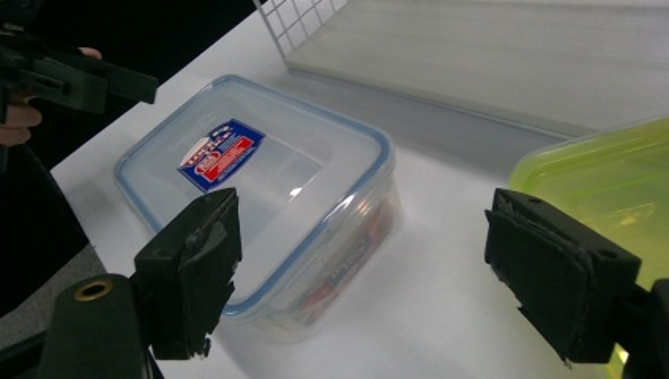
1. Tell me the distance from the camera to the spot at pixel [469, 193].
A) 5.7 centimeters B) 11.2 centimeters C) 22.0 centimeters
C
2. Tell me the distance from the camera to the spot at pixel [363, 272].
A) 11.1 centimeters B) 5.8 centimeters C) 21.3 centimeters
C
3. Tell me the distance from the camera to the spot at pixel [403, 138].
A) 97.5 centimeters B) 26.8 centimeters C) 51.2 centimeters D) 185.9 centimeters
B
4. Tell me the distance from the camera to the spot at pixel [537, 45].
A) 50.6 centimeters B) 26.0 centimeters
B
